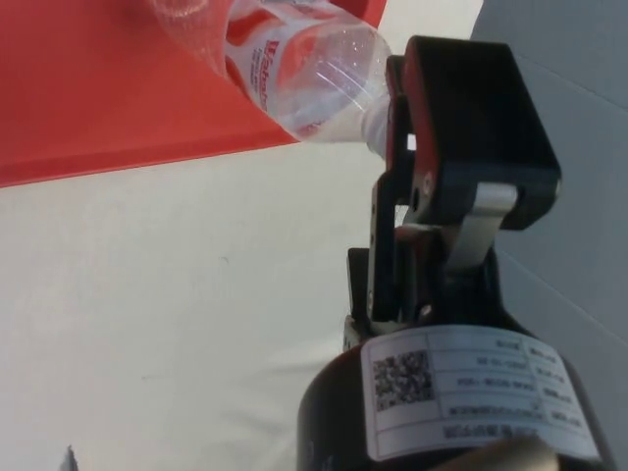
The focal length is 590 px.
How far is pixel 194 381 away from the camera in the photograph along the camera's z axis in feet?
2.323

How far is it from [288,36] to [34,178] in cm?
22.2

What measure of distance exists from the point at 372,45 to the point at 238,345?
505mm

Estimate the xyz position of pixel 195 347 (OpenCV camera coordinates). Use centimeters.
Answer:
(-13.5, 11.4, 67.0)

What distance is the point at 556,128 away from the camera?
3.744ft

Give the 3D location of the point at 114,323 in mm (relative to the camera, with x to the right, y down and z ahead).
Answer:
(-189, 73, 564)

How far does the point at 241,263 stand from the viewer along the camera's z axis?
2.070 ft

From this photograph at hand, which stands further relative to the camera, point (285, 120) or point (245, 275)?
point (245, 275)

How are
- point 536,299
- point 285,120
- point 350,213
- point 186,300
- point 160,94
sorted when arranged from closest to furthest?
point 285,120 < point 160,94 < point 186,300 < point 350,213 < point 536,299

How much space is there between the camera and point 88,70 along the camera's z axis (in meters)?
0.397

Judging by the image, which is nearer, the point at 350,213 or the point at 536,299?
the point at 350,213

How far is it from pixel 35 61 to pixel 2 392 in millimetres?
306

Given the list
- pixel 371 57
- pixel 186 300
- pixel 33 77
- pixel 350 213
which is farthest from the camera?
pixel 350 213

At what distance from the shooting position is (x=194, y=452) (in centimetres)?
81.5

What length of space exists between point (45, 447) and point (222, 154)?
0.354 metres

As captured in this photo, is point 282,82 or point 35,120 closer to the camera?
point 282,82

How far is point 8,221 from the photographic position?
1.419 ft

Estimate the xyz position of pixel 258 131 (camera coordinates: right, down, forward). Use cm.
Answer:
(-5.1, -10.1, 52.7)

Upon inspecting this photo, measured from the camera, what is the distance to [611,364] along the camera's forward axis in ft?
4.109

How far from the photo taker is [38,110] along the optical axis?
392 millimetres

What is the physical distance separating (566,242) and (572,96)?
0.300 meters

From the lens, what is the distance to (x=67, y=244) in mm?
477

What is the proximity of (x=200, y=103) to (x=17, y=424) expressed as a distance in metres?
0.350
